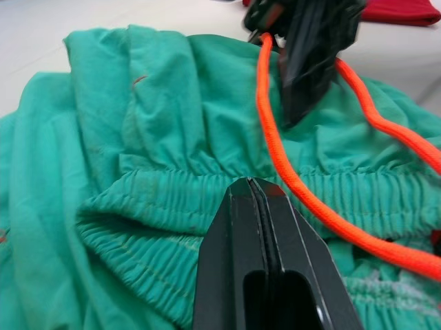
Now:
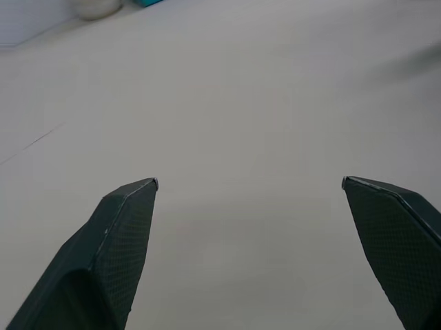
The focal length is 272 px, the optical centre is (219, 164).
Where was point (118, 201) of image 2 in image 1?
on the gripper
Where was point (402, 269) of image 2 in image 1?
on the gripper
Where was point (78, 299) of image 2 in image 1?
on the gripper
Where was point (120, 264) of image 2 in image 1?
on the gripper
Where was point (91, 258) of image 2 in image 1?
on the gripper
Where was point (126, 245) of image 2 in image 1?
on the gripper
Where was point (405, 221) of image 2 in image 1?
on the gripper
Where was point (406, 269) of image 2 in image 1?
on the gripper
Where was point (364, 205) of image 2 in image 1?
on the gripper
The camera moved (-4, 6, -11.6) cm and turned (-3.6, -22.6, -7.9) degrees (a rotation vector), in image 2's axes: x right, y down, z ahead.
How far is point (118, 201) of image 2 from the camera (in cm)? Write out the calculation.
In image 1: it moves with the camera, so can't triangulate
Depth ~ 7.0 cm
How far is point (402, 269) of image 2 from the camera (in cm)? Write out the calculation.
In image 1: it moves with the camera, so can't triangulate
Depth ~ 6.9 cm
